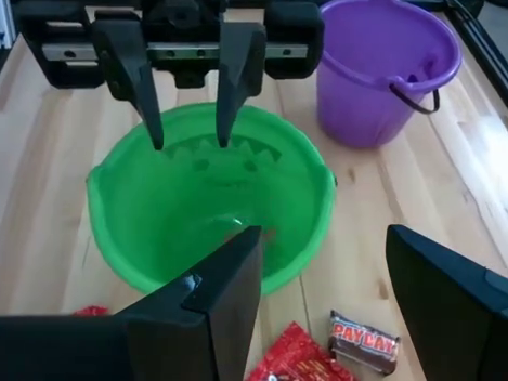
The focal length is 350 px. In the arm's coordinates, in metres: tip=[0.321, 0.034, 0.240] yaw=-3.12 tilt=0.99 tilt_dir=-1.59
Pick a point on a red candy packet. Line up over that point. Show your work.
Red candy packet: at (296, 360)
Spot straight below the gripper: (296, 368)
Offset right in the picture ≈ -0.001 m
Offset up in the picture ≈ 0.006 m
Picture right, in the arm's axes = (cos(yaw), sin(yaw)) = (cos(-3.12), sin(-3.12)) = (-1.000, -0.022)
Picture up, in the arm's axes = (-sin(yaw), cos(yaw)) = (0.022, -1.000)
Move = offset right × picture right + offset up × picture up = -0.001 × (-1.000, -0.022) + 0.006 × (0.022, -1.000) = (0.001, -0.006) m
New position = tip + move = (0.321, 0.034) + (0.001, -0.006) = (0.322, 0.028) m
Length of the move = √(0.001² + (-0.006)²) = 0.006 m
Already lined up (within 0.02 m)? 0.006 < 0.02, so yes
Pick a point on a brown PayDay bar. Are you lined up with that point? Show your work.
Brown PayDay bar: at (359, 341)
Spot straight below the gripper: (296, 368)
Offset right in the picture ≈ 0.053 m
Offset up in the picture ≈ 0.020 m
Picture right, in the arm's axes = (cos(yaw), sin(yaw)) = (cos(-3.12), sin(-3.12)) = (-1.000, -0.022)
Picture up, in the arm's axes = (-sin(yaw), cos(yaw)) = (0.022, -1.000)
Move = offset right × picture right + offset up × picture up = 0.053 × (-1.000, -0.022) + 0.020 × (0.022, -1.000) = (-0.053, -0.021) m
New position = tip + move = (0.321, 0.034) + (-0.053, -0.021) = (0.268, 0.013) m
Length of the move = √((-0.053)² + (-0.021)²) = 0.057 m
Lined up (within 0.02 m)? 0.057 ≥ 0.02, so no
